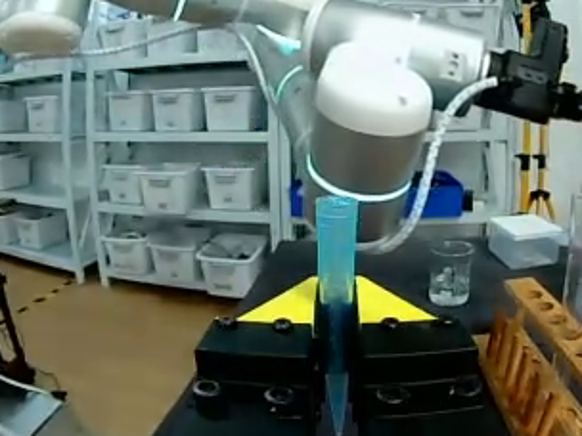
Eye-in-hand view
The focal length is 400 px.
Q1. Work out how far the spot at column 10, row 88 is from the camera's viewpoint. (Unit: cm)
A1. 279.6 centimeters

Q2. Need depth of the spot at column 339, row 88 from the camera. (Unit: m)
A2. 0.300 meters

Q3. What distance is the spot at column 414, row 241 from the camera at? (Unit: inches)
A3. 33.5 inches

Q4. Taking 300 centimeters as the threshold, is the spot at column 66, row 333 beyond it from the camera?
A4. no

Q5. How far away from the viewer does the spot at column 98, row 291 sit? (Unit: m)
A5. 2.289 meters

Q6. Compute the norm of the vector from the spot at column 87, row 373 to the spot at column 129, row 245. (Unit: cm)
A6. 91.1 centimeters

